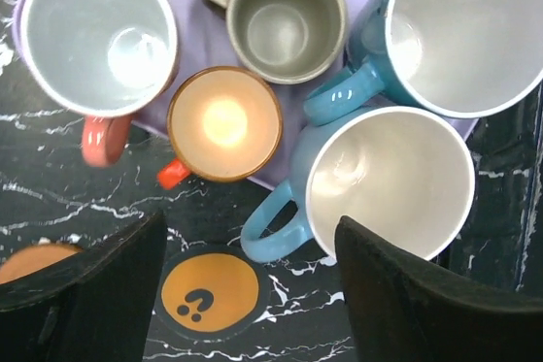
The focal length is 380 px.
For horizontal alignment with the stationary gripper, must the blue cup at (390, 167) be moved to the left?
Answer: yes
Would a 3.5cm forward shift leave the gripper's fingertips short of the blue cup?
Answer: yes
